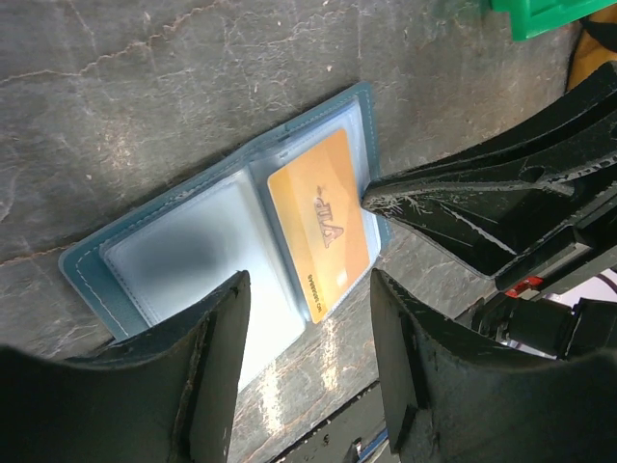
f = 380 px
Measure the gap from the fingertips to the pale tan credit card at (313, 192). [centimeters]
4.6 centimeters

